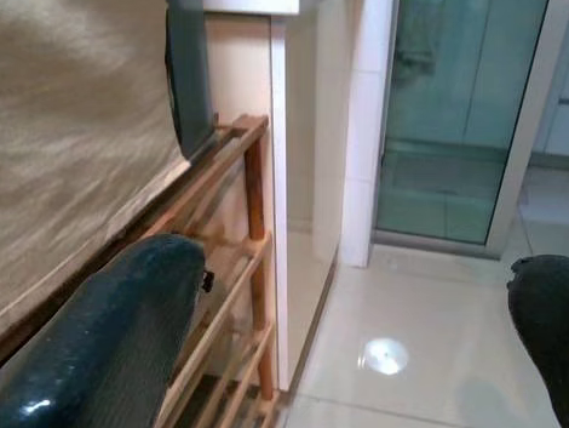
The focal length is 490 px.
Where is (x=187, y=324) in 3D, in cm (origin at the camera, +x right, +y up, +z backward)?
(-1.9, -2.2, -9.9)

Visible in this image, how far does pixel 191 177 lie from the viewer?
50.7 cm

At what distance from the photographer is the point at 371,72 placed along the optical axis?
1.10 meters

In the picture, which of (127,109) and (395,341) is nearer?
(127,109)

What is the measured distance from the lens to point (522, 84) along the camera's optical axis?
1.20 m

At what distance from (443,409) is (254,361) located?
42.8 cm

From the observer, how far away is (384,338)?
1130 millimetres

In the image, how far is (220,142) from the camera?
23.01 inches

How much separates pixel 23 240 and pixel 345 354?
2.955 feet

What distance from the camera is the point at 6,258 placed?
284 mm

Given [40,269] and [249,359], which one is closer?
[40,269]

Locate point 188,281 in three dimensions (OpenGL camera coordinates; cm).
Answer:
(-1.8, -1.3, -9.4)

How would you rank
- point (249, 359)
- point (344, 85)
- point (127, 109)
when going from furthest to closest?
point (344, 85) → point (249, 359) → point (127, 109)

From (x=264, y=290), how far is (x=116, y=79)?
19.73 inches

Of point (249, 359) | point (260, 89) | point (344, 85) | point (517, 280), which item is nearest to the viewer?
point (517, 280)

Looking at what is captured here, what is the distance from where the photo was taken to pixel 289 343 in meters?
0.90

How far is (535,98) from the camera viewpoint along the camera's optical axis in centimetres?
118.8

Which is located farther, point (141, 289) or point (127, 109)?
point (127, 109)

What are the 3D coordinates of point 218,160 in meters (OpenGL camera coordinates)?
(-0.072, 0.059, -0.549)

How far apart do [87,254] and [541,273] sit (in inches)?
12.56

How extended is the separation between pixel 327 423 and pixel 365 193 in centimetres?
56.7

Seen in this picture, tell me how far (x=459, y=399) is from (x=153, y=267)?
104.0 centimetres

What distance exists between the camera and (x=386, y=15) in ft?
3.41
